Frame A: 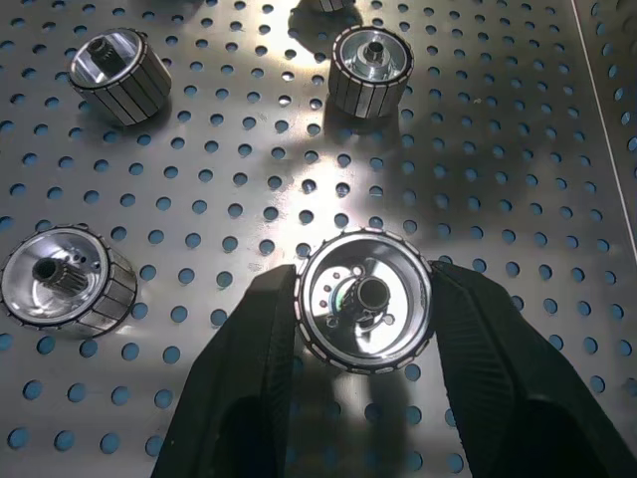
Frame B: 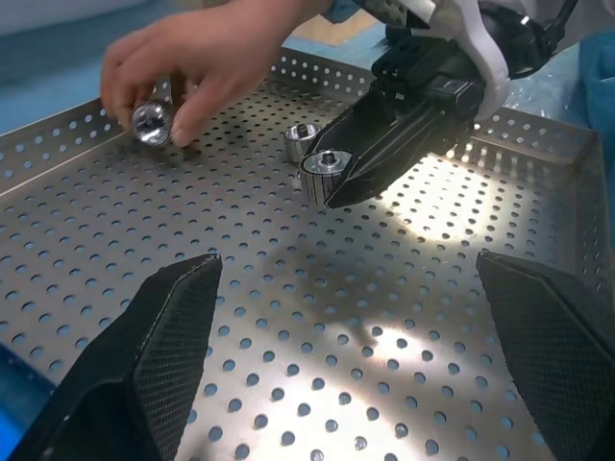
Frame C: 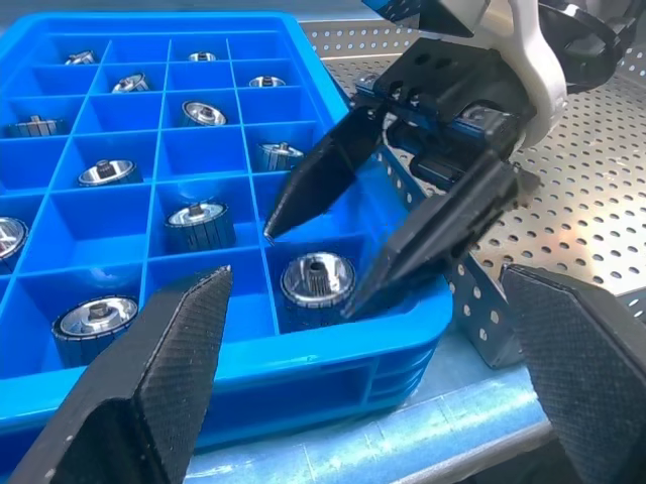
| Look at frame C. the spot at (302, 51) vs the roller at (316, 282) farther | the spot at (302, 51) |
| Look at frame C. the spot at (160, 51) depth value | 35.0 cm |
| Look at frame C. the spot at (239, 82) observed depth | 33.6 cm |
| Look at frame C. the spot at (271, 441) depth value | 15.8 cm |
